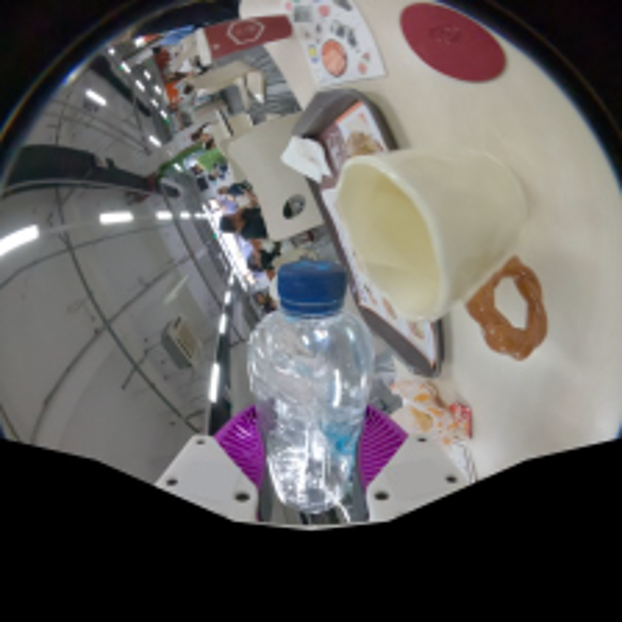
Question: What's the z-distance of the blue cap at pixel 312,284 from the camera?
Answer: 8.8 cm

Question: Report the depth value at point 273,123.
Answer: 50.5 cm

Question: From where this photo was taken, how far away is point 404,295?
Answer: 14.0 cm

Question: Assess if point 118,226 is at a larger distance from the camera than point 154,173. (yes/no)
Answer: no

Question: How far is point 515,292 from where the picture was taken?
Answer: 13.9 cm

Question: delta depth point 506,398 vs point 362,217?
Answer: 3.8 cm

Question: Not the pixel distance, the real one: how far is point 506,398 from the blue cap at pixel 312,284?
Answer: 25.6 cm

